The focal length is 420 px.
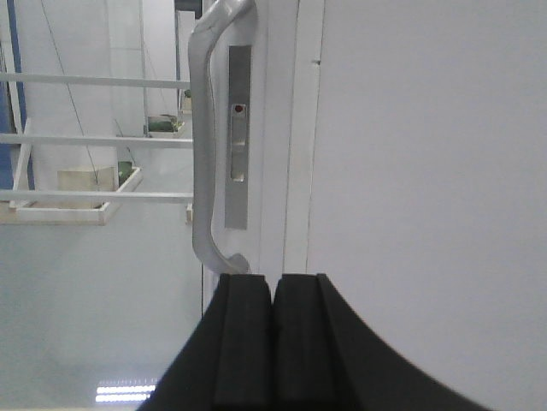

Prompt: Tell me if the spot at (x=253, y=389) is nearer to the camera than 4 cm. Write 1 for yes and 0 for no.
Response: 0

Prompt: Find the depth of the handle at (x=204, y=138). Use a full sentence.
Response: The camera is separated from the handle at (x=204, y=138) by 45.0 cm.

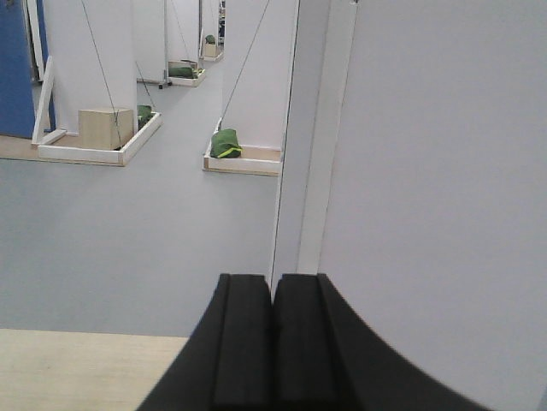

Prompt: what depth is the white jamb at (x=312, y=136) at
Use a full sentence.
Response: Measured from the camera, the white jamb at (x=312, y=136) is 50.4 cm away.

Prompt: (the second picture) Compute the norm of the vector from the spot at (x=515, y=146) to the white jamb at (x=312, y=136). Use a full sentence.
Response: The segment joining the spot at (x=515, y=146) and the white jamb at (x=312, y=136) has a length of 24.5 cm.

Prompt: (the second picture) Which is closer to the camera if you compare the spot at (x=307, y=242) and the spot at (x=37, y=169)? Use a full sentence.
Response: Of the spot at (x=307, y=242) and the spot at (x=37, y=169), the one in front from the camera's view is the spot at (x=307, y=242).

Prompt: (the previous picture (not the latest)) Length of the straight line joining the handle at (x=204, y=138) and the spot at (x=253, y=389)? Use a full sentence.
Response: In the real scene, the handle at (x=204, y=138) and the spot at (x=253, y=389) are separated by 39.5 cm, point to point.

